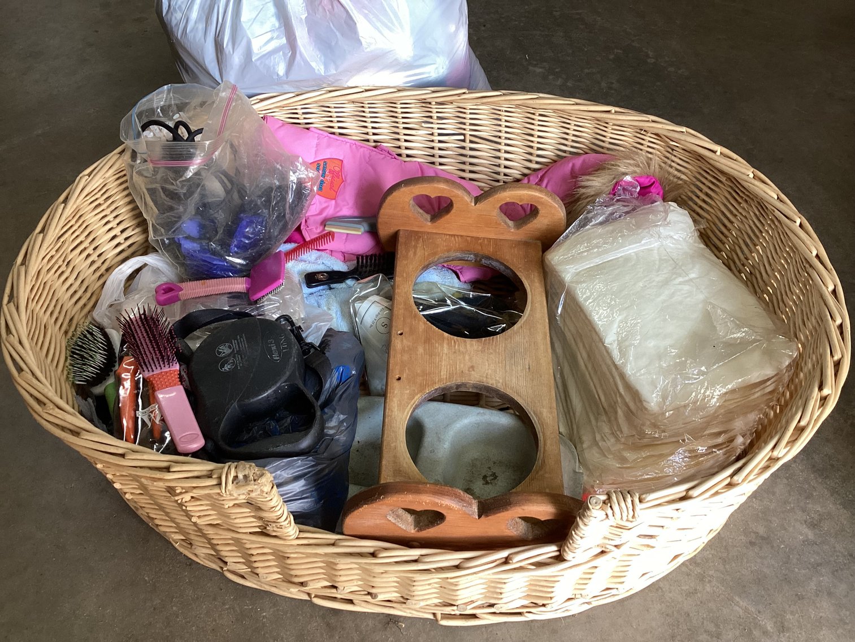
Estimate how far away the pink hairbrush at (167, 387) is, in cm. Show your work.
Edge pixels: (134, 309), (202, 448)
True span across the line of sight ≈ 18.2 cm
Span in the image = sqrt((202 - 134)^2 + (448 - 309)^2) = 155 px
Focal length ≈ 770 px
Depth = focal length * true span / span in the image = 770 * 18.2 / 155 = 90.4 cm
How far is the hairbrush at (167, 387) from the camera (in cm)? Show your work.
Edge pixels: (138, 307), (195, 452)
True span across the line of sight ≈ 18.3 cm
Span in the image = sqrt((195 - 138)^2 + (452 - 307)^2) = 156 px
Depth = focal length * true span / span in the image = 770 * 18.3 / 156 = 90.3 cm
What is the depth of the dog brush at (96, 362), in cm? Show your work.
Edge pixels: (92, 320), (93, 394)
True span across the line of sight ≈ 9.2 cm
Span in the image = sqrt((93 - 92)^2 + (394 - 320)^2) = 74 px
Depth = focal length * true span / span in the image = 770 * 9.2 / 74 = 95.7 cm
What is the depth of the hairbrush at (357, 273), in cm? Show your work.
Edge pixels: (305, 275), (394, 264)
True span across the line of sight ≈ 13.7 cm
Span in the image = sqrt((394 - 305)^2 + (275 - 264)^2) = 90 px
Depth = focal length * true span / span in the image = 770 * 13.7 / 90 = 117.2 cm
